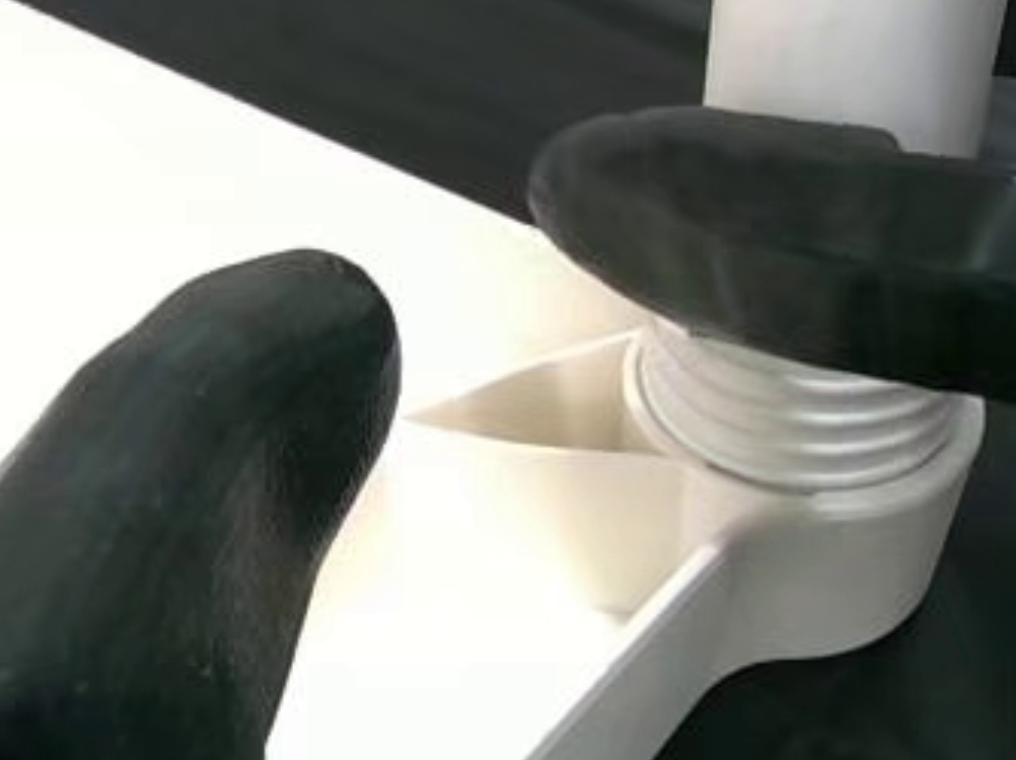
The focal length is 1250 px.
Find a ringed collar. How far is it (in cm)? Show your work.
Pixel: (789, 427)
Opposite edges: (624, 380), (933, 460)
Size in pixels = sqrt((933 - 624)**2 + (460 - 380)**2) = 319 px
True size ~ 4.9 cm
Depth = focal length * true size / size in pixels = 1250 * 4.9 / 319 = 19.2 cm
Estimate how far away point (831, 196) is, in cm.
12.7
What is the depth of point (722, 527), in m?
0.18
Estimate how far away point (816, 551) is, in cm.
18.5
